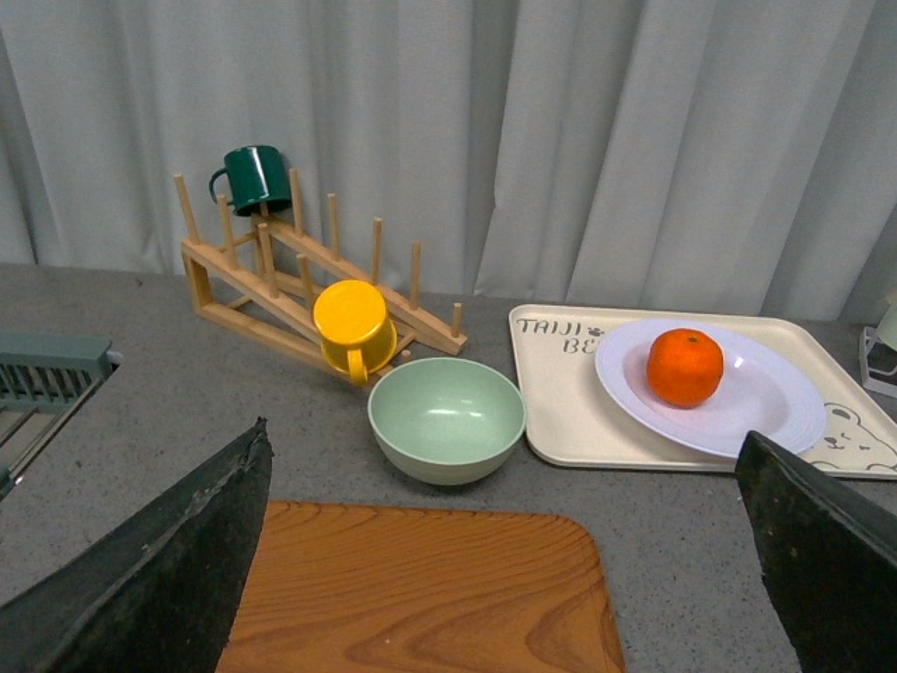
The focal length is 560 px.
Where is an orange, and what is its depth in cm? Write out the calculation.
Position in the image: (686, 366)
Edge pixels: (672, 405), (696, 331)
Size in the image = √((696 − 672)² + (405 − 331)²) = 78 px
Actual size ≈ 7.9 cm
Depth = focal length × actual size / size in the image = 560 × 7.9 / 78 = 56.7 cm
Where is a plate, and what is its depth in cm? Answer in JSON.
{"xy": [763, 407], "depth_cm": 59.3}
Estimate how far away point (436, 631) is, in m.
0.360
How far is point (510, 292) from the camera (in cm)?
76.1
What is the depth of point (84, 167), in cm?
69.2
